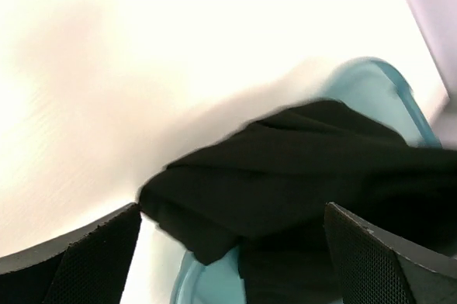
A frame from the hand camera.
Query: What is the Euclidean distance from the gripper fingertips to the bin at pixel (377, 77) in inches? Digits only.
Result: 10.8
Query: What distance along the pointing axis separates the jaws from the trousers at pixel (314, 167) in inches? Digits only.
Result: 2.8
Query: How far do the fingertips need to slide left or right to match up with the trousers at pixel (314, 167) in inches?
Result: right by 2.5
